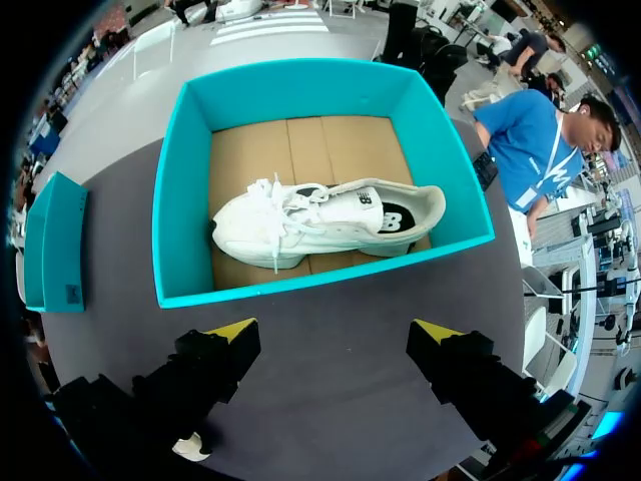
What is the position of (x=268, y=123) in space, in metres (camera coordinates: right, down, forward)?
(-0.120, -0.222, 0.322)

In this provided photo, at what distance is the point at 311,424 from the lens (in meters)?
0.257

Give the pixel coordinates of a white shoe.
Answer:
[321, 220]

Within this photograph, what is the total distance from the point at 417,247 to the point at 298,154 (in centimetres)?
25.2

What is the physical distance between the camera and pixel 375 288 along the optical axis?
0.314 meters

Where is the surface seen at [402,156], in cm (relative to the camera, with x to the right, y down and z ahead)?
(12.6, -16.9, 35.9)

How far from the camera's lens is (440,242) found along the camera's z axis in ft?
1.038

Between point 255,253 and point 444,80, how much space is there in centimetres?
120.5

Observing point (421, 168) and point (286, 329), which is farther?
point (421, 168)

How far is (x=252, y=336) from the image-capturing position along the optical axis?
0.097m

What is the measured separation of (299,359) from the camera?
0.907ft

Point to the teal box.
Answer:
(50, 241)

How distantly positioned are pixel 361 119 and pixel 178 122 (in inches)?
12.63

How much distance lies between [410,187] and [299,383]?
0.319m

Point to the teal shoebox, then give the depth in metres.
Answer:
(321, 279), 0.164 metres

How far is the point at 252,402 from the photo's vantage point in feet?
0.816

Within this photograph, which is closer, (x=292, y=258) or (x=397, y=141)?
(x=292, y=258)

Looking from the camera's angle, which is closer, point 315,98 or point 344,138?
point 315,98

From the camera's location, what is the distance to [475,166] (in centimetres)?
39.6

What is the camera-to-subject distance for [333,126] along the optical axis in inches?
13.53
